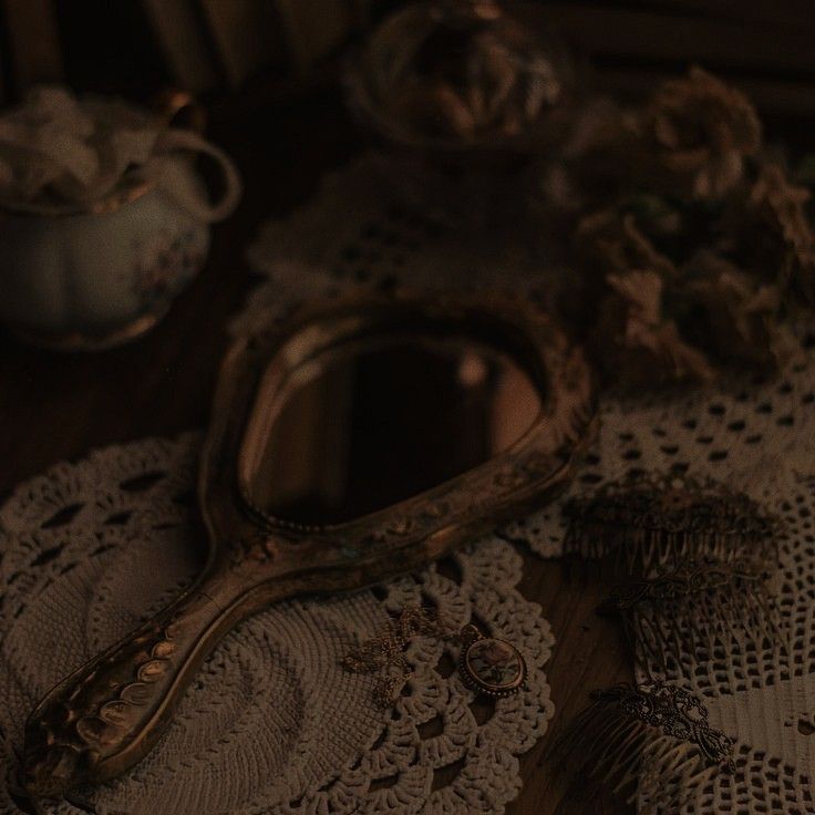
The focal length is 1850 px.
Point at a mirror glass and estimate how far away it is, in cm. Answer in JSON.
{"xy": [381, 424], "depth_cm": 69.7}
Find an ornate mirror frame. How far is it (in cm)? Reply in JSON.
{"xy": [307, 555], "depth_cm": 63.9}
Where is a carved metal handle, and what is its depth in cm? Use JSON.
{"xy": [123, 695], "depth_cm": 59.1}
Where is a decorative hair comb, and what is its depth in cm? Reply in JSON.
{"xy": [667, 525], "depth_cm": 66.0}
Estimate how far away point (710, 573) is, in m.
0.643
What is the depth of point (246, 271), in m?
0.782
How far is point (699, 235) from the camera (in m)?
0.741
